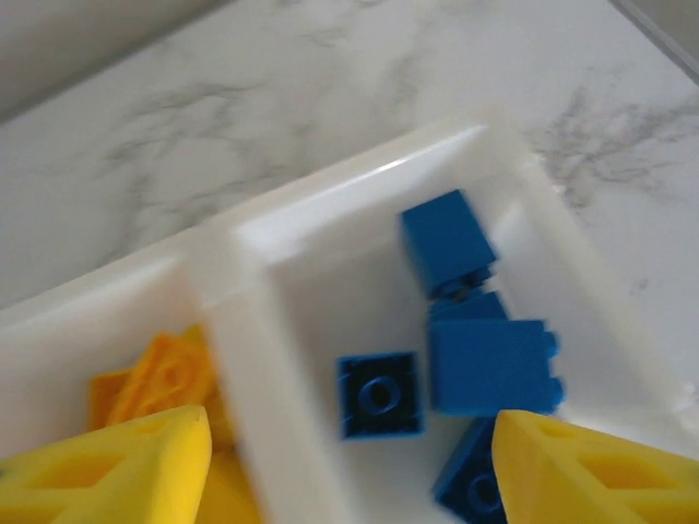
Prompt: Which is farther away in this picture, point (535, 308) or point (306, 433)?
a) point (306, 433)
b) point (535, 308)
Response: b)

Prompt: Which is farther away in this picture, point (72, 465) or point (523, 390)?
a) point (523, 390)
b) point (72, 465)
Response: a)

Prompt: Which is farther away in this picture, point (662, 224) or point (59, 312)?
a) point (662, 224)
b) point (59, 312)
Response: a)

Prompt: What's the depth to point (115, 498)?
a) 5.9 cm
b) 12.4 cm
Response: a)

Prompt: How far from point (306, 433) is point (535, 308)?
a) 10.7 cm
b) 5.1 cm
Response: a)

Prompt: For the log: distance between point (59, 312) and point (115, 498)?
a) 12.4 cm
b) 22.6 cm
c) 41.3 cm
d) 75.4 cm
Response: a)

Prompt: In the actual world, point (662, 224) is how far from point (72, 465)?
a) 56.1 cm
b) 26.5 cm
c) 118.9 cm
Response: b)

